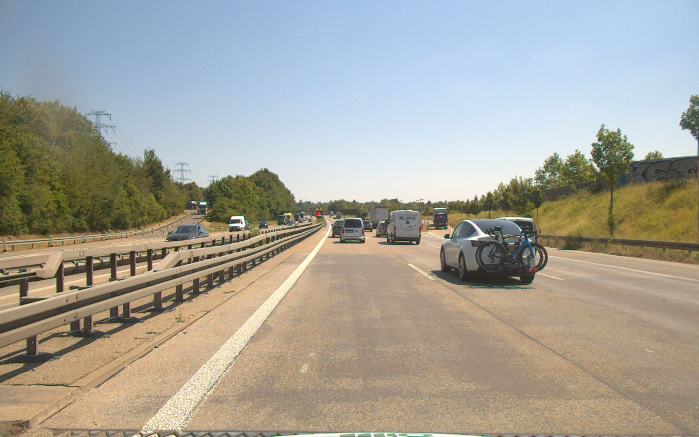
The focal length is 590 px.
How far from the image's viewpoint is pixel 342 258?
78.9 feet

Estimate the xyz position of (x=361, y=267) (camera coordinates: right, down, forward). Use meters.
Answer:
(0.21, 1.63, 19.30)

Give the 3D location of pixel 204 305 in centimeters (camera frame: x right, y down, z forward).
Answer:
(-276, 157, 1076)

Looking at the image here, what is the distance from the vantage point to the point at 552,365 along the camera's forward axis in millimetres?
6281

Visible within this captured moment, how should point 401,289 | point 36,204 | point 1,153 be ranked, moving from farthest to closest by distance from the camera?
point 36,204
point 1,153
point 401,289

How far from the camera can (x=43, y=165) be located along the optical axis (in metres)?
69.0

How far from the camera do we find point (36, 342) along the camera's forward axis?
6.03 meters

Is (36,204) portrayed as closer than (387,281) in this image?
No

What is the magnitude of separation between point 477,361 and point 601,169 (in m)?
35.7

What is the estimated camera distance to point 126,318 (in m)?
8.64

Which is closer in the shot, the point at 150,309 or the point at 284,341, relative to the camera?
the point at 284,341

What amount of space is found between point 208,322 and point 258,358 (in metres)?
2.59

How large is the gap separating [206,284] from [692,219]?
93.9 ft

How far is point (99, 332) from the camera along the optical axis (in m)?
7.36

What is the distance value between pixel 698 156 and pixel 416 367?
47.7 meters

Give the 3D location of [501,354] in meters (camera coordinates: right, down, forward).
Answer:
(1.68, 1.53, 6.78)

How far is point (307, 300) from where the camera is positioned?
448 inches

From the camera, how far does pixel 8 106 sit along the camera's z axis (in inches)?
3120

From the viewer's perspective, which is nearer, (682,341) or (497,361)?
(497,361)

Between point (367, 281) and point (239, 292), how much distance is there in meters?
3.49

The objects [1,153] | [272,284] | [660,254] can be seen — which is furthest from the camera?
[1,153]

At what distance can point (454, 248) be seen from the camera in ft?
56.4

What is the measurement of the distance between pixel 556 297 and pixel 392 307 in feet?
12.4
